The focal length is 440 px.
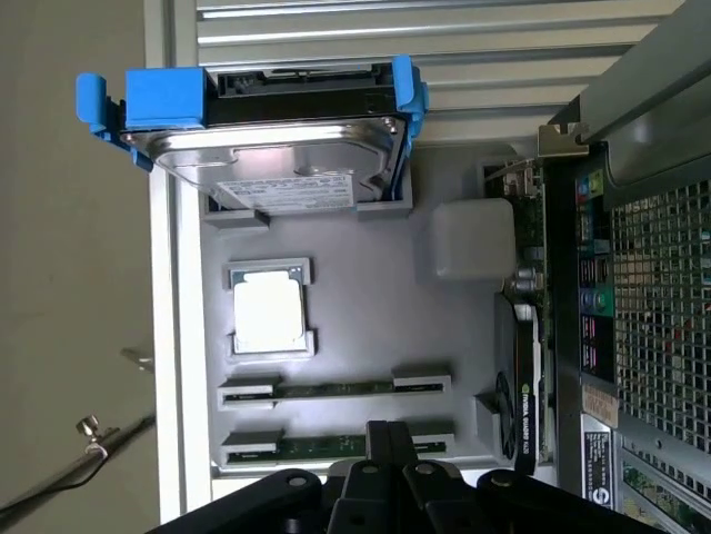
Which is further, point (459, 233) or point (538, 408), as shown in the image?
point (538, 408)

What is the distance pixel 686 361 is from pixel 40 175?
143.5cm

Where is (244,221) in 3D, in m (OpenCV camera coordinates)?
(-0.068, -0.031, 0.271)

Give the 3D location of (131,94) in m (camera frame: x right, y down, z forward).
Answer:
(-0.074, -0.059, 0.143)

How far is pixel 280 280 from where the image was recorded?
11.07 inches

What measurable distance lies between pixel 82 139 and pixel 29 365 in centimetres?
62.5

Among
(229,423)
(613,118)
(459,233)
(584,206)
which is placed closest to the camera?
(459,233)

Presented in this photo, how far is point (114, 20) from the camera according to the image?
3.858 feet

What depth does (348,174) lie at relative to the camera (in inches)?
7.71

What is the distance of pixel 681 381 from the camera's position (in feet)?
0.625

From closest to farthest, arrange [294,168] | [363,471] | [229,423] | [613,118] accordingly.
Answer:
[363,471] → [294,168] → [613,118] → [229,423]

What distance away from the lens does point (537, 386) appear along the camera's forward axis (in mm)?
215

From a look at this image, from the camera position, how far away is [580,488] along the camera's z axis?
27.8cm

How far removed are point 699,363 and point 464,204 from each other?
0.417 ft

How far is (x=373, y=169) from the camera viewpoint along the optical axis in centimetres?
19.1

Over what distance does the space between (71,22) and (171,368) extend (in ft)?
4.365

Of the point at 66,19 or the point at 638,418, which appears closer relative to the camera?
the point at 638,418

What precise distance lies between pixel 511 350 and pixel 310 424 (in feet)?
0.471

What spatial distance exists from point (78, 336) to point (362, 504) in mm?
1305

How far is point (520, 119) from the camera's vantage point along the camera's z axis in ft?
0.991

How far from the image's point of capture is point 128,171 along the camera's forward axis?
3.812 ft

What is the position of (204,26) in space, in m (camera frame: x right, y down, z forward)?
(-0.106, -0.175, 0.307)

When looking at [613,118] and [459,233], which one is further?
[613,118]
